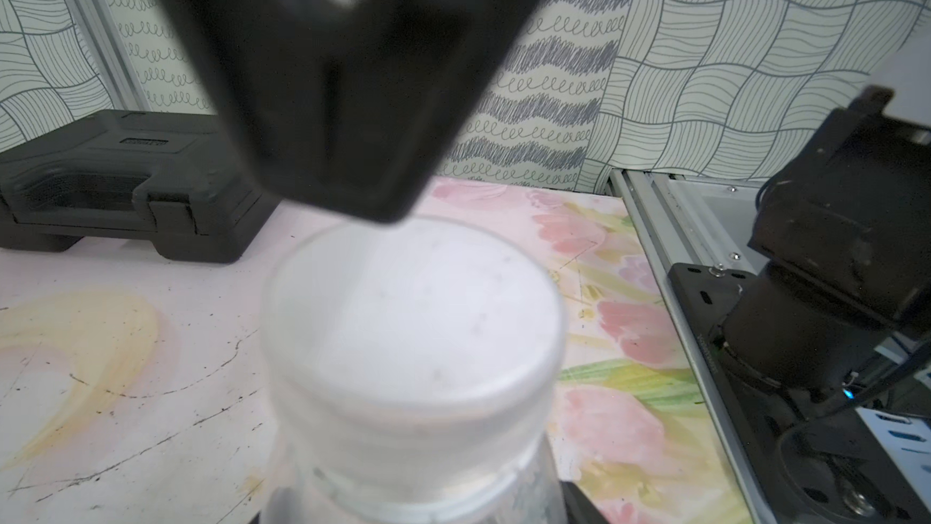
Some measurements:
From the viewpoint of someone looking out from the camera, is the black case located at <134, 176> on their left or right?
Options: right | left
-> left
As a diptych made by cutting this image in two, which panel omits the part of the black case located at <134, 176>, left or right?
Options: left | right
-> right
